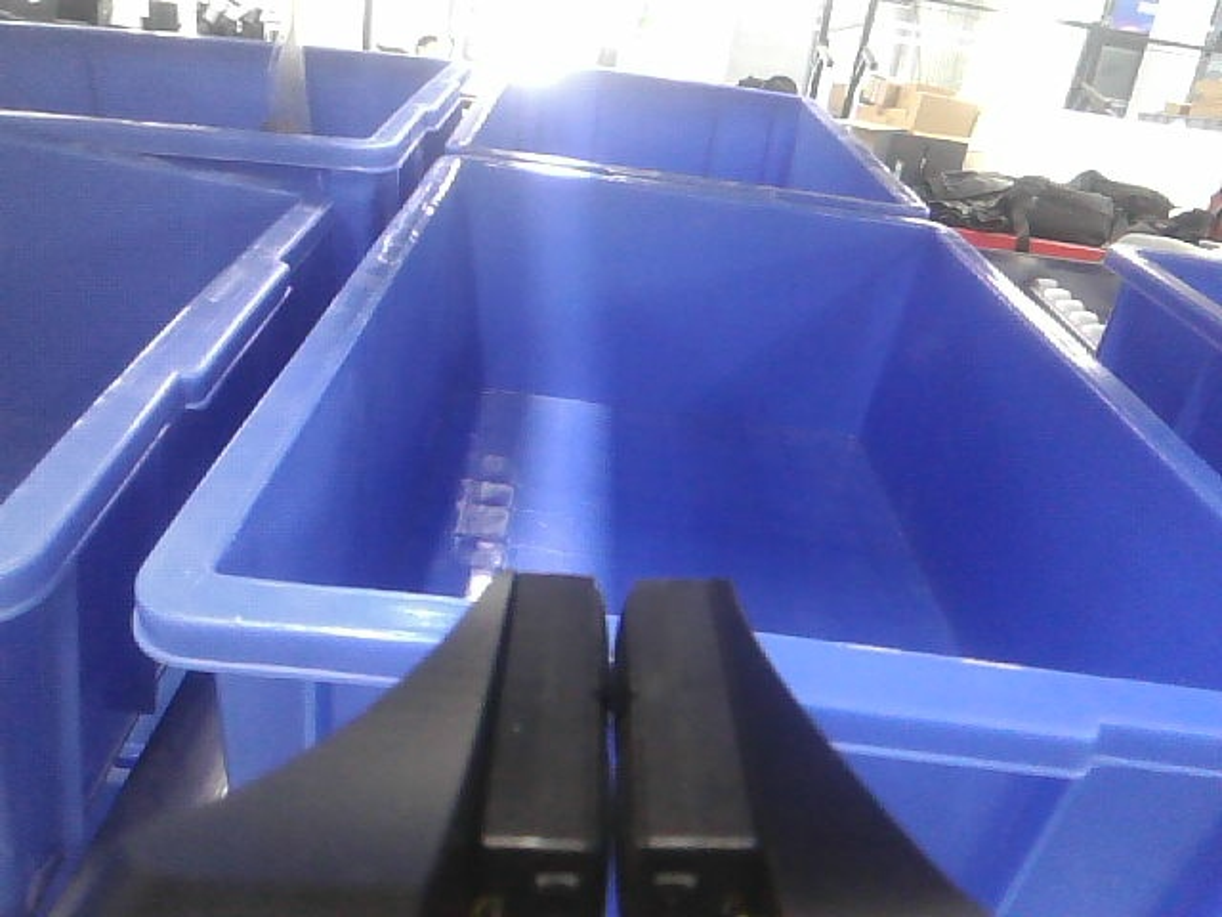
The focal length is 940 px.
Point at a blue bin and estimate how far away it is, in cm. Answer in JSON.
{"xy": [690, 132], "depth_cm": 104.3}
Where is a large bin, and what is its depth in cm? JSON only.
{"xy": [159, 300], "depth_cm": 56.0}
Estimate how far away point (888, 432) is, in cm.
65.5
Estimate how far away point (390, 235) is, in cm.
48.4
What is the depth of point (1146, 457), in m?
0.386
